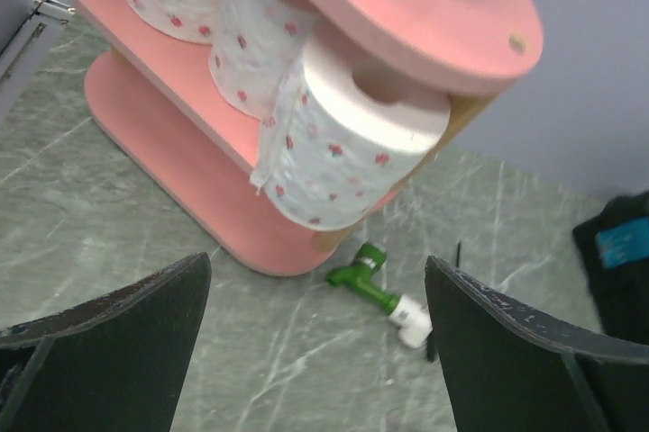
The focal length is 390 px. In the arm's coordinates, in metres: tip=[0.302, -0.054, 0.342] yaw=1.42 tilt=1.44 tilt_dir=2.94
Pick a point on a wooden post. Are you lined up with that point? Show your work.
Wooden post: at (467, 105)
Going straight down, the gripper lands at: (202, 381)
Gap right in the picture ~ 0.109 m
Gap up in the picture ~ 0.143 m
Picture right, in the arm's axes = (cos(yaw), sin(yaw)) = (cos(1.42), sin(1.42)) = (0.150, 0.989)
Picture up, in the arm's axes = (-sin(yaw), cos(yaw)) = (-0.989, 0.150)
Move = gap right * picture right + gap up * picture up = 0.109 * (0.150, 0.989) + 0.143 * (-0.989, 0.150) = (-0.125, 0.129) m
New position = tip + move = (0.302, -0.054) + (-0.125, 0.129) = (0.177, 0.075) m
Distance to move = sqrt((-0.125)**2 + 0.129**2) = 0.180 m
Lined up (within 0.02 m)? 0.180 >= 0.02, so no
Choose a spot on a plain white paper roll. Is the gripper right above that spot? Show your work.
Plain white paper roll: at (183, 18)
Going straight down, the gripper lands at: (202, 381)
Gap right in the picture ~ -0.093 m
Gap up in the picture ~ 0.258 m
Picture right, in the arm's axes = (cos(yaw), sin(yaw)) = (cos(1.42), sin(1.42)) = (0.150, 0.989)
Picture up, in the arm's axes = (-sin(yaw), cos(yaw)) = (-0.989, 0.150)
Move = gap right * picture right + gap up * picture up = -0.093 * (0.150, 0.989) + 0.258 * (-0.989, 0.150) = (-0.269, -0.053) m
New position = tip + move = (0.302, -0.054) + (-0.269, -0.053) = (0.033, -0.107) m
Distance to move = sqrt((-0.269)**2 + (-0.053)**2) = 0.274 m
Lined up (within 0.02 m)? 0.274 >= 0.02, so no
